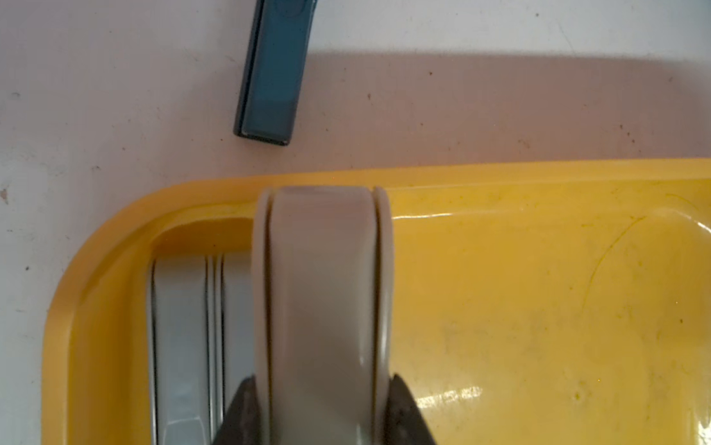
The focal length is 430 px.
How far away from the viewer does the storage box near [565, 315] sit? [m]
0.261
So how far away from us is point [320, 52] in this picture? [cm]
20.4
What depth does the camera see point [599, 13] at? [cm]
24.2
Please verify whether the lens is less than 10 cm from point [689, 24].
No.
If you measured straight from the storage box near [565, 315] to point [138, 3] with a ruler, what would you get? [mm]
269
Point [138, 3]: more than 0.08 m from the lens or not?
Yes.
